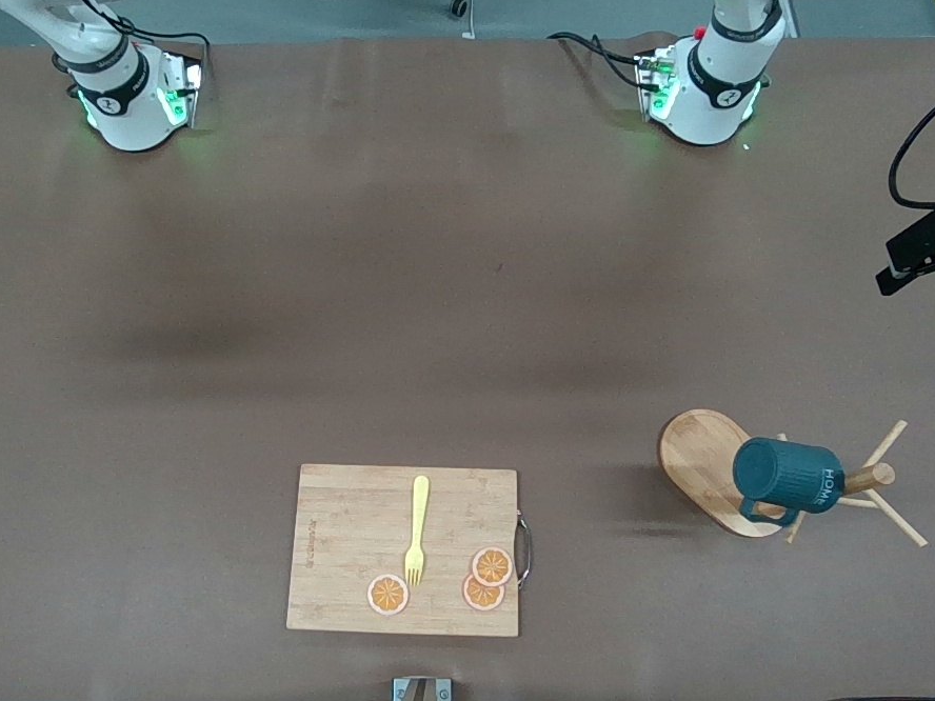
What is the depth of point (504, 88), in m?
1.318
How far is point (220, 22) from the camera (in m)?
2.462
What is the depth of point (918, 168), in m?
1.252
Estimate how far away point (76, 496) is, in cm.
107.1
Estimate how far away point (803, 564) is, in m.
1.014
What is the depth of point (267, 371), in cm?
113.7
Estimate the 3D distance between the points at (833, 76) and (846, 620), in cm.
99.5
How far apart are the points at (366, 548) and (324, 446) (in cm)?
17.4
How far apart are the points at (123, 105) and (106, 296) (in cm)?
33.2
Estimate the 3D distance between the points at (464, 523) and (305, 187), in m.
0.661
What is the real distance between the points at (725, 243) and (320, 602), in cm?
89.4
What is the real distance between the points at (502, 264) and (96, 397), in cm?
71.1
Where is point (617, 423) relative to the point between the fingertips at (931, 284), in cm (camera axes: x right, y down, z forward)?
-14.5, 16.9, 46.8
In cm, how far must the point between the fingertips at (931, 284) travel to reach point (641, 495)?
52.4
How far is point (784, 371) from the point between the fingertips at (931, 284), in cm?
52.4
